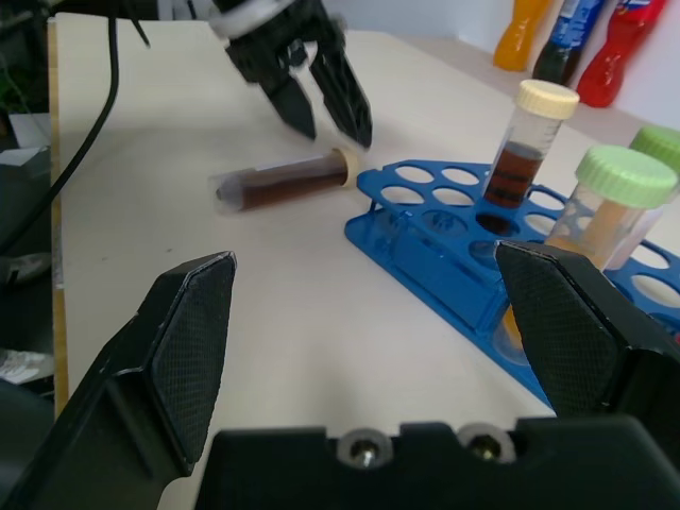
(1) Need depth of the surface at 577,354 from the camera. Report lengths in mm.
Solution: The surface at 577,354 is at a depth of 70 mm.
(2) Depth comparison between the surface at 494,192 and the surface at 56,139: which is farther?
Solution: In this photo, of the surface at 494,192 and the surface at 56,139, the more distant one is the surface at 56,139.
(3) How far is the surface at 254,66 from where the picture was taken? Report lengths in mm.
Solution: Judging by eye, the surface at 254,66 is 292 mm from the camera.
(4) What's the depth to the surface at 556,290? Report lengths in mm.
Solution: Looking through the camera, the surface at 556,290 is about 77 mm away.
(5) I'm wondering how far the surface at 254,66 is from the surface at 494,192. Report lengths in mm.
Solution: The real-world distance between the surface at 494,192 and the surface at 254,66 is approximately 185 mm.
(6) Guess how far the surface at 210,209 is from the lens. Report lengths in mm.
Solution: Seen from the camera, the surface at 210,209 lies at a depth of 287 mm.
